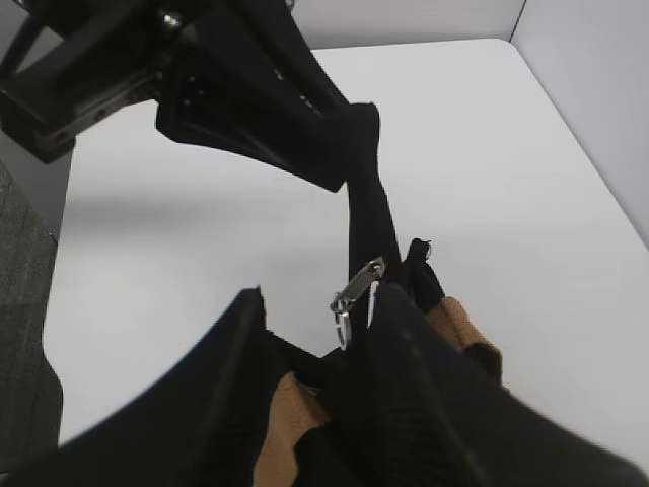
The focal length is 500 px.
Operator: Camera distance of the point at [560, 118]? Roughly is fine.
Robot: 60cm.
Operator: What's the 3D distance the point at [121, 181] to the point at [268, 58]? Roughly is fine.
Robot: 42cm.
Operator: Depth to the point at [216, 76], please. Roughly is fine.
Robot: 16cm.
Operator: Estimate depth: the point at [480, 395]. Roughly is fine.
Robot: 8cm.
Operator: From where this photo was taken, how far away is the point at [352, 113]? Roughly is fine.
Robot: 17cm.
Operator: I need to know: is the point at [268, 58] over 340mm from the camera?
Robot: Nope.
